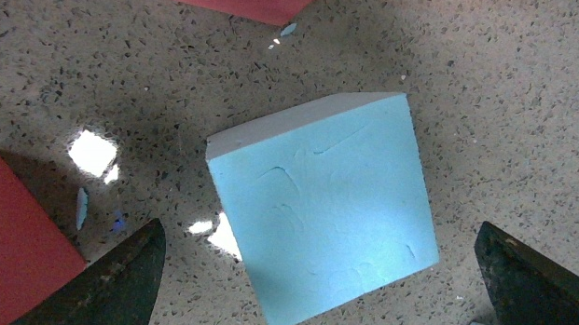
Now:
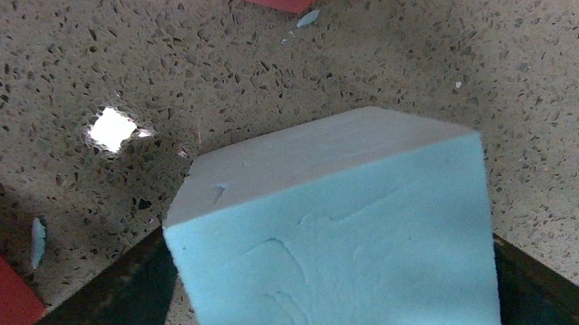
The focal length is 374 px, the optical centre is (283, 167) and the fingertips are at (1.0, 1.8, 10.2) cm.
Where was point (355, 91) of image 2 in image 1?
[326, 83]
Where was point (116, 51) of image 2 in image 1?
[144, 56]
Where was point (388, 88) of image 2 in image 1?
[350, 81]
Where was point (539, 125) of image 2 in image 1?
[466, 107]
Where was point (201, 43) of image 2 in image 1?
[209, 49]
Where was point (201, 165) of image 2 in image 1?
[216, 137]
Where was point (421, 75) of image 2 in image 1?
[375, 70]
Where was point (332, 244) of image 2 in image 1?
[316, 170]
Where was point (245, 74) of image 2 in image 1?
[243, 72]
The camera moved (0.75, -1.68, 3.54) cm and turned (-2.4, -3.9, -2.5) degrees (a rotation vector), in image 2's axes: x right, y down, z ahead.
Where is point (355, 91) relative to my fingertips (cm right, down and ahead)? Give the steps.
Same point in image 1: (326, 83)
Lens distortion: small
Without the rotation = (326, 83) rotated by (2.4, 3.9, 2.5) degrees = (357, 68)
Parallax in y = 68 − 91 = -23 px
Pixels from centre = 68 − 167 = -99 px
Depth = (focal length × move down − pixels from centre × move ahead) / parallax = (374 × (-1.68) − (-99) × 3.54) / (-23) = (-628.32 − (-350.46)) / (-23) = -277.86 / (-23) = 12.1 cm
Right of the camera = (x − centre x) × depth / focal length = (355 − 283) × 12.1 / 374 = 2.3 cm
Down from the camera = (y − centre y) × depth / focal length = (91 − 167) × 12.1 / 374 = -2.5 cm
From the fingertips = (right, down, depth) − fingertips = (2.3, -2.5, 12.1) − (1.0, 1.8, 10.2) = (1.3, -4.3, 1.9) cm
Between the fingers? no
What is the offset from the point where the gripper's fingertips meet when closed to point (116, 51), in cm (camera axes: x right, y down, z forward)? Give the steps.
Same point in image 1: (144, 56)
Lens distortion: small
Without the rotation = (144, 56) rotated by (2.4, 3.9, 2.5) degrees = (176, 36)
Parallax in x = 176 − 116 = 60 px
Pixels from centre = 176 − 283 = -107 px
Depth = (focal length × move right − pixels from centre × move ahead) / parallax = (374 × 0.75 − (-107) × 3.54) / 60 = (280.5 − (-378.78)) / 60 = 659.28 / 60 = 11.0 cm
Right of the camera = (x − centre x) × depth / focal length = (116 − 283) × 11.0 / 374 = -4.9 cm
Down from the camera = (y − centre y) × depth / focal length = (51 − 167) × 11.0 / 374 = -3.4 cm
From the fingertips = (right, down, depth) − fingertips = (-4.9, -3.4, 11.0) − (1.0, 1.8, 10.2) = (-5.9, -5.2, 0.8) cm
Between the fingers? no
